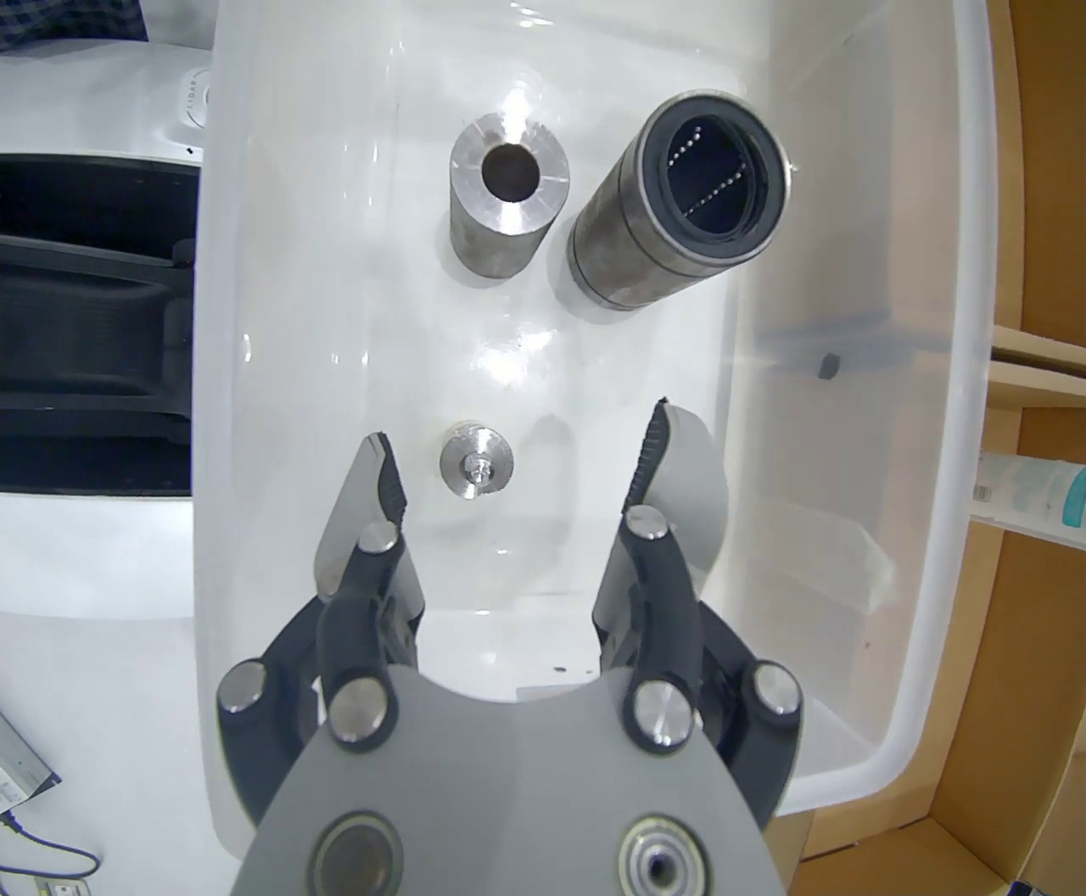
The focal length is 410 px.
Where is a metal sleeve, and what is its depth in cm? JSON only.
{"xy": [501, 204], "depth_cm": 12.5}
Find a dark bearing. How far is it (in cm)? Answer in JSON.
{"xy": [678, 211], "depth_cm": 11.2}
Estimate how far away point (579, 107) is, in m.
0.175
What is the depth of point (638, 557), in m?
0.080
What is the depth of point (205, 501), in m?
0.078
